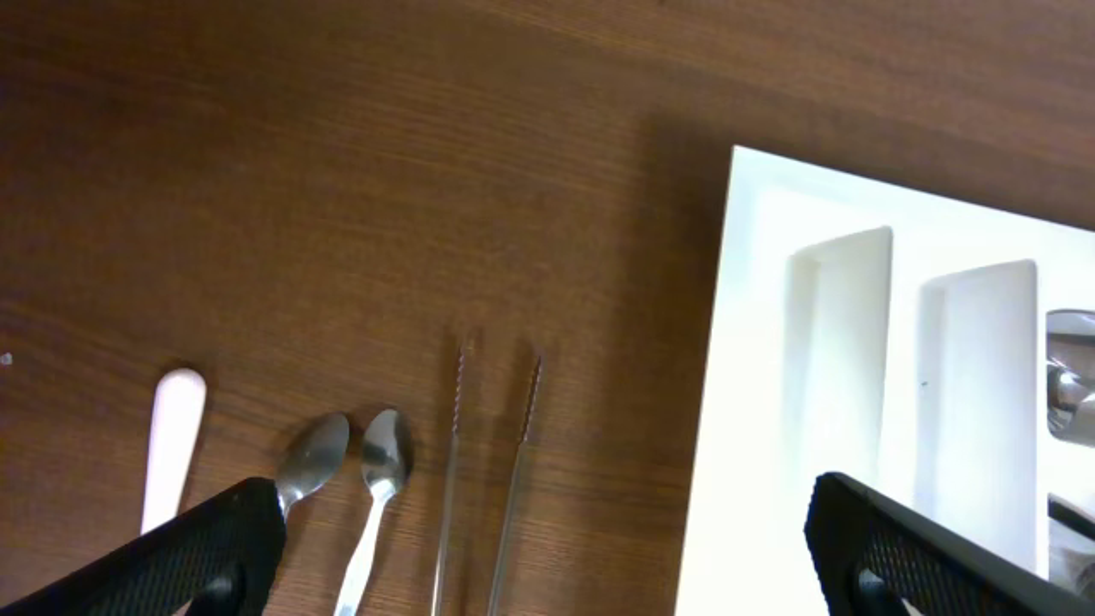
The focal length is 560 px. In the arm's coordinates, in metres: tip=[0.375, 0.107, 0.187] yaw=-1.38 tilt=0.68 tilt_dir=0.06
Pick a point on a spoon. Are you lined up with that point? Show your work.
Spoon: at (317, 450)
Where the gripper would land if it went straight down: (505, 456)
Gap right in the picture ≈ -0.092 m
Gap up in the picture ≈ 0.003 m
Picture right, in the arm's axes = (cos(yaw), sin(yaw)) = (cos(-1.38), sin(-1.38)) = (0.190, -0.982)
Picture up, in the arm's axes = (-sin(yaw), cos(yaw)) = (0.982, 0.190)
Move = gap right × picture right + gap up × picture up = -0.092 × (0.190, -0.982) + 0.003 × (0.982, 0.190) = (-0.015, 0.091) m
Goal = tip + move = (0.375, 0.107) + (-0.015, 0.091) = (0.360, 0.198) m
Length of the move = √((-0.015)² + 0.091²) = 0.092 m
Lined up (within 0.02 m)? 0.092 ≥ 0.02, so no
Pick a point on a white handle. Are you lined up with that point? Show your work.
White handle: at (180, 390)
Where the gripper would land if it went straight down: (505, 456)
Gap right in the picture ≈ -0.161 m
Gap up in the picture ≈ 0.030 m
Picture right, in the arm's axes = (cos(yaw), sin(yaw)) = (cos(-1.38), sin(-1.38)) = (0.190, -0.982)
Picture up, in the arm's axes = (-sin(yaw), cos(yaw)) = (0.982, 0.190)
Move = gap right × picture right + gap up × picture up = -0.161 × (0.190, -0.982) + 0.030 × (0.982, 0.190) = (-0.001, 0.164) m
Goal = tip + move = (0.375, 0.107) + (-0.001, 0.164) = (0.374, 0.271) m
Length of the move = √((-0.001)² + 0.164²) = 0.164 m
Lined up (within 0.02 m)? 0.164 ≥ 0.02, so no
